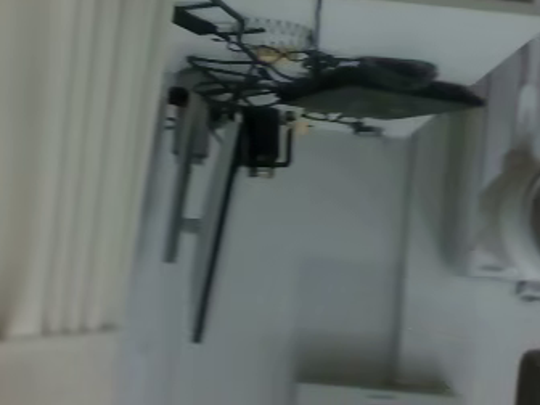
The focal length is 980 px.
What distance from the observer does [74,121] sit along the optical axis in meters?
0.751

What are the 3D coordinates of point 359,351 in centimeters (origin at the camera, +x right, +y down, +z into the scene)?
(24.5, 40.8, 271.8)

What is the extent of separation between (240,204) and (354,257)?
35.1cm

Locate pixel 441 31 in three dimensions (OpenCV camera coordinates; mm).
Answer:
(218, -219, 1245)

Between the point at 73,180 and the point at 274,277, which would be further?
the point at 274,277

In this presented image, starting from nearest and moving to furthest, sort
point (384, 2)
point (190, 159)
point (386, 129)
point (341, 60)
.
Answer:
point (384, 2), point (341, 60), point (190, 159), point (386, 129)

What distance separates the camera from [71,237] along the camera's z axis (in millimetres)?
761

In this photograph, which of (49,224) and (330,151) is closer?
(49,224)

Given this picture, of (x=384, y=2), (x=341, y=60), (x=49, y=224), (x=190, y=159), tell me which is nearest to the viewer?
(x=49, y=224)

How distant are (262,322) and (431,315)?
464 millimetres

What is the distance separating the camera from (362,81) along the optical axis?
153.5 centimetres

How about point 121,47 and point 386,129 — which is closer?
point 121,47

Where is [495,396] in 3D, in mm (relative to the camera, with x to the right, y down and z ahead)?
(609, 523, 2697)

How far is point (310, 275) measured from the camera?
8.975ft

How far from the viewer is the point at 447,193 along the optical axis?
2.733 metres

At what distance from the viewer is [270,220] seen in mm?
2746

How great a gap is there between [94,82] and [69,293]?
0.545ft

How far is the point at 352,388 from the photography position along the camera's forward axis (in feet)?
8.741

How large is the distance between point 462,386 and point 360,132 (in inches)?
33.72

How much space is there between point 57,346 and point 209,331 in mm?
1990

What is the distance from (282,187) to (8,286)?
6.644ft

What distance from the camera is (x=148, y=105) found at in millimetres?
811

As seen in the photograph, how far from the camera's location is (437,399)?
2.660m
